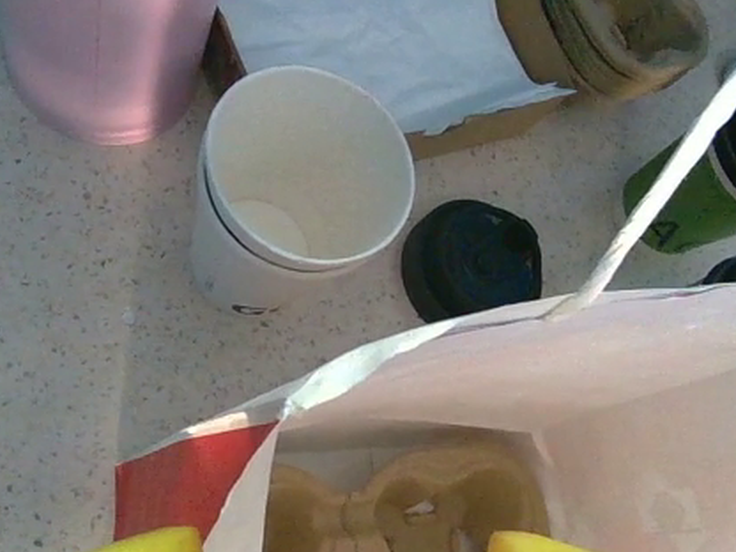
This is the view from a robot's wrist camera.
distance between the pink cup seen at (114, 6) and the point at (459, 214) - 22.4 cm
